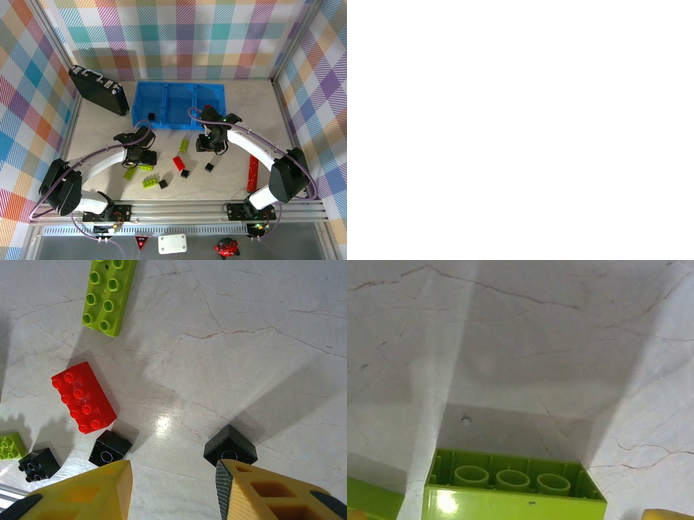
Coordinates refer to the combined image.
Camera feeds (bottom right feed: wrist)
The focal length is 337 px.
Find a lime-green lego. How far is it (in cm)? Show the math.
Position in the image: (513, 499)
Edges: (423, 491), (605, 510)
Apparent span = √((605 − 423)² + (510 − 491)²) = 183 px
Actual span ≈ 6.4 cm
Distance = focal length × actual span ÷ apparent span = 337 × 6.4 ÷ 183 = 11.8 cm
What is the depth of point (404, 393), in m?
0.134
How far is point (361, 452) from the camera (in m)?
0.139
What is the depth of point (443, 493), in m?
0.114
